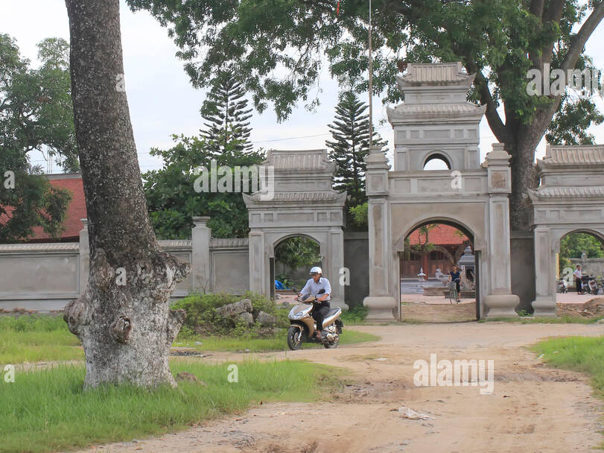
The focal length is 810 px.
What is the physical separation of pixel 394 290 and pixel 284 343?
6.41m

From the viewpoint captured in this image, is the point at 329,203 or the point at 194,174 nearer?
the point at 329,203

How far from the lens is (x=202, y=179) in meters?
24.3

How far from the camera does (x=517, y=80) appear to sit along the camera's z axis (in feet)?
74.0

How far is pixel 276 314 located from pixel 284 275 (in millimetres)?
22319

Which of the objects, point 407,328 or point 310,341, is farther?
point 407,328

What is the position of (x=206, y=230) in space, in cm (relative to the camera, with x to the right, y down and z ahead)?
(-245, 11, 2073)

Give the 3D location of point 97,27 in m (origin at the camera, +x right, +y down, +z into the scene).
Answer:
(-2.10, -2.04, 8.16)

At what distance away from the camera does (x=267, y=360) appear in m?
11.3

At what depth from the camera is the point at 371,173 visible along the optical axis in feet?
68.0

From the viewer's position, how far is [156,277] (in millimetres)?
8248

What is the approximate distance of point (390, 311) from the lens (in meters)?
20.5

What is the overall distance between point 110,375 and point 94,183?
194 cm

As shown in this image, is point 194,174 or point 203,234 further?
point 194,174

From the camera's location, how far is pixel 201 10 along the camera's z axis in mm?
24971

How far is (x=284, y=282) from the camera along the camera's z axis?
1524 inches

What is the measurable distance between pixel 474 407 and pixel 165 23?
19977 millimetres

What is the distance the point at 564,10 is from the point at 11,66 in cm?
1746

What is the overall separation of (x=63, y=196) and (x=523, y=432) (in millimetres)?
23326

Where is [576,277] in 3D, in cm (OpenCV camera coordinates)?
(1242, 231, 3812)

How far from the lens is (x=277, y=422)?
7.46 metres

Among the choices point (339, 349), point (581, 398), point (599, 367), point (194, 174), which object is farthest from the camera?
point (194, 174)

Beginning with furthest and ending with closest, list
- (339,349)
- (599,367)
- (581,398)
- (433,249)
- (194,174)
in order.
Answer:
(433,249), (194,174), (339,349), (599,367), (581,398)
